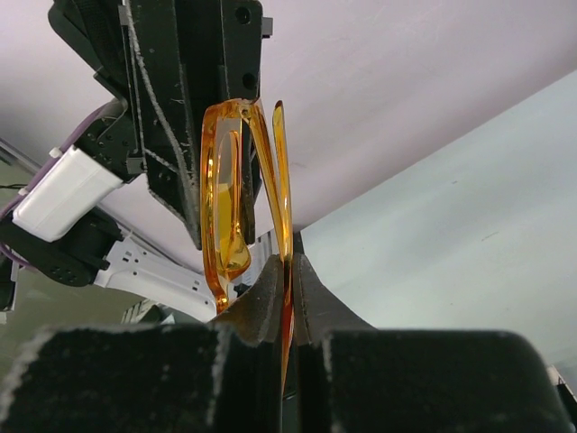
**Measure how much further back the spot at column 144, row 187 is relative to the spot at column 158, row 159. [cm]**
55.7 centimetres

**Tell me the distance between the camera and the spot at column 285, row 116. [cm]**
70.2 centimetres

**The spot at column 185, row 105 — depth (cm)?**
18.0 centimetres

